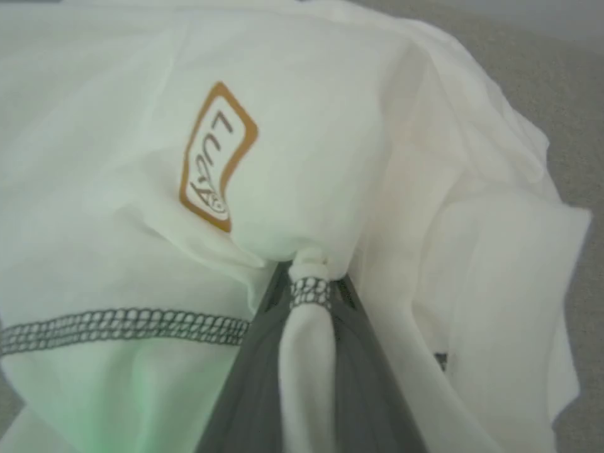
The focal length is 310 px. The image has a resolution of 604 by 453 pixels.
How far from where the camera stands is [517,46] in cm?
21.7

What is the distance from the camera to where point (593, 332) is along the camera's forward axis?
0.147 metres

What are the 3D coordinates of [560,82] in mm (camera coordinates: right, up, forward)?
(191, 107, 209)

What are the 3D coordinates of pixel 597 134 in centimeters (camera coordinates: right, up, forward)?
(20.5, 6.4, 19.4)

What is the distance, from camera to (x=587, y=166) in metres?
0.183

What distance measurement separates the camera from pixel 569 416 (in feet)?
0.440

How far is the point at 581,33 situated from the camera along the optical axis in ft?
0.925

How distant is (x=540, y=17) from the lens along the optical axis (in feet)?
0.918

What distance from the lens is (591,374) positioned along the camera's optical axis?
0.462 feet

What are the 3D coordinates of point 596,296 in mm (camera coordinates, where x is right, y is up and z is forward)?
(159, -38, 153)

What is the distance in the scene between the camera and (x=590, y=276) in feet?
0.514

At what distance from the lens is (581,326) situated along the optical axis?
14.7cm
